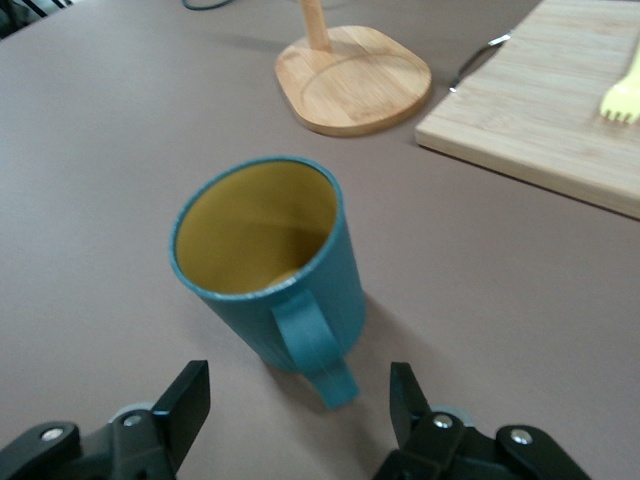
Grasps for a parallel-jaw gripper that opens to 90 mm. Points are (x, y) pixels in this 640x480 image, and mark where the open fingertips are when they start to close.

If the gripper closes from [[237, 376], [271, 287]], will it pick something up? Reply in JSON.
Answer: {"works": true}

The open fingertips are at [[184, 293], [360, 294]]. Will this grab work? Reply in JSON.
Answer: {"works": true}

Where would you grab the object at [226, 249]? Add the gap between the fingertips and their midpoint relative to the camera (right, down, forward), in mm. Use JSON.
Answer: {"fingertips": [[186, 293], [366, 276]], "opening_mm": 90, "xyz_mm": [-24, 20, 184]}

